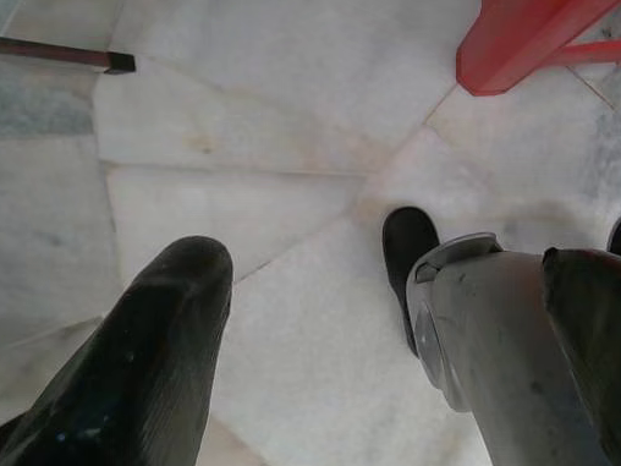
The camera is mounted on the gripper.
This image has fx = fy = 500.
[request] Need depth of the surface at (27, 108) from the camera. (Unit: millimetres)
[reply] 671 millimetres
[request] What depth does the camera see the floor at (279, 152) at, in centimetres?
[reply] 63.8 centimetres
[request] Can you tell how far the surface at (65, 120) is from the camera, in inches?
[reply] 26.3 inches
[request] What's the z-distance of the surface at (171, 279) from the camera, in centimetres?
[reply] 7.8 centimetres
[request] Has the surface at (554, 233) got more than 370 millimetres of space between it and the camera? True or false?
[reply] true
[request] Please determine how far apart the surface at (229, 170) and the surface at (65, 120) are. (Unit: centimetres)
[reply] 22.8 centimetres
